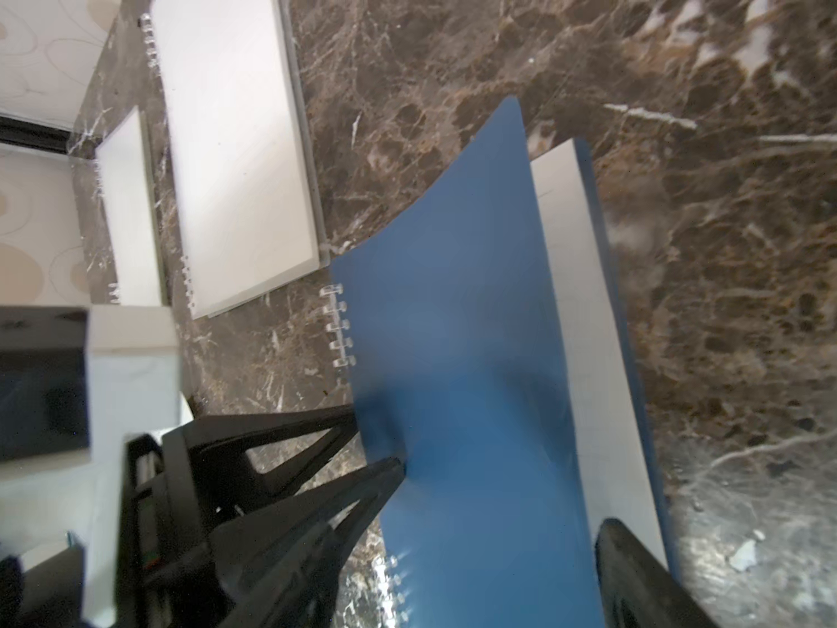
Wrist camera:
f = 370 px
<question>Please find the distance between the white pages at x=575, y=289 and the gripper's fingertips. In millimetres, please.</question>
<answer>My estimate: 89 millimetres.</answer>
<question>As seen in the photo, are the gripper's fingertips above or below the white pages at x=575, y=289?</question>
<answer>The gripper's fingertips appear below the white pages at x=575, y=289 in the photo.</answer>
